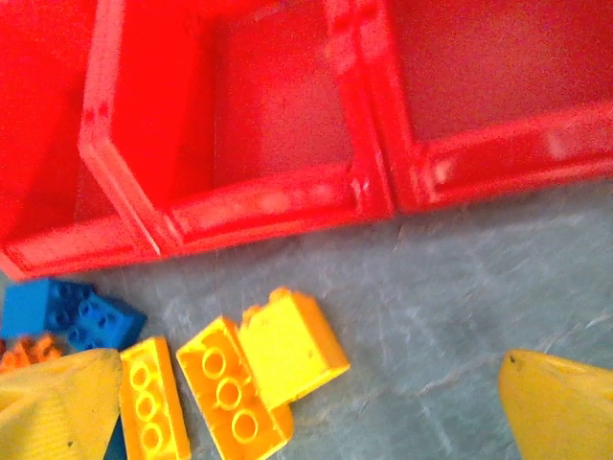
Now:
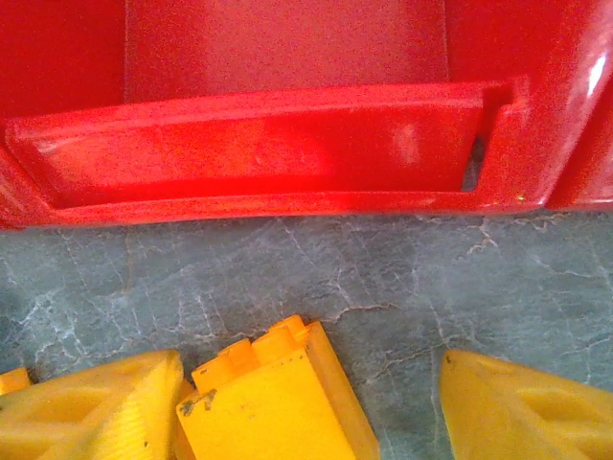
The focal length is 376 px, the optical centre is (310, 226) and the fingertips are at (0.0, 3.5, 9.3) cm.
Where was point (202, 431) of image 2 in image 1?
[247, 335]
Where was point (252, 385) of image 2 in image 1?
[266, 312]
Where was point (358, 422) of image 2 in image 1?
[329, 341]
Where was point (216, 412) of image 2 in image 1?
[251, 328]
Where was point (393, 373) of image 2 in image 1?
[358, 324]
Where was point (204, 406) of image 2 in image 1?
[245, 327]
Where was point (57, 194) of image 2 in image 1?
[185, 234]
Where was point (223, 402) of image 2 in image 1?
[254, 322]
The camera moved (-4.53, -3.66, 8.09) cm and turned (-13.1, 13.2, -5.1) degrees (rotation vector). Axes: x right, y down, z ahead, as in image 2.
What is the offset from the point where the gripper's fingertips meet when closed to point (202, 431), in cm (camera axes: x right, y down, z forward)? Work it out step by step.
In image 1: (247, 335)
Lens distortion: small
Without the rotation = (247, 335) rotated by (13.1, -13.2, 5.1) degrees = (151, 240)
Parallax in y = 240 − 431 = -191 px
Pixels from centre = 240 − 226 = 14 px
Depth = (focal length × move down − pixels from centre × move ahead) / parallax = (376 × (-3.66) − 14 × 8.09) / (-191) = (-1376.16 − 113.26) / (-191) = -1489.42 / (-191) = 7.8 cm
Right of the camera = (x − centre x) × depth / focal length = (202 − 310) × 7.8 / 376 = -2.2 cm
Down from the camera = (y − centre y) × depth / focal length = (431 − 226) × 7.8 / 376 = 4.3 cm
From the fingertips = (right, down, depth) − fingertips = (-2.2, 4.3, 7.8) − (0.0, 3.5, 9.3) = (-2.2, 0.8, -1.5) cm
If I closed now, would that point be between the fingertips? maybe
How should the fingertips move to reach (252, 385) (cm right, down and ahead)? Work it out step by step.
In image 1: (266, 312)
Lens distortion: small
Without the rotation = (266, 312) rotated by (13.1, -13.2, 5.1) degrees = (172, 218)
Parallax in y = 218 − 385 = -167 px
Pixels from centre = 218 − 226 = -8 px
Depth = (focal length × move down − pixels from centre × move ahead) / parallax = (376 × (-3.66) − (-8) × 8.09) / (-167) = (-1376.16 − (-64.72)) / (-167) = -1311.44 / (-167) = 7.9 cm
Right of the camera = (x − centre x) × depth / focal length = (252 − 310) × 7.9 / 376 = -1.2 cm
Down from the camera = (y − centre y) × depth / focal length = (385 − 226) × 7.9 / 376 = 3.3 cm
From the fingertips = (right, down, depth) − fingertips = (-1.2, 3.3, 7.9) − (0.0, 3.5, 9.3) = (-1.2, -0.2, -1.4) cm
If I closed now, would that point be between the fingertips? yes
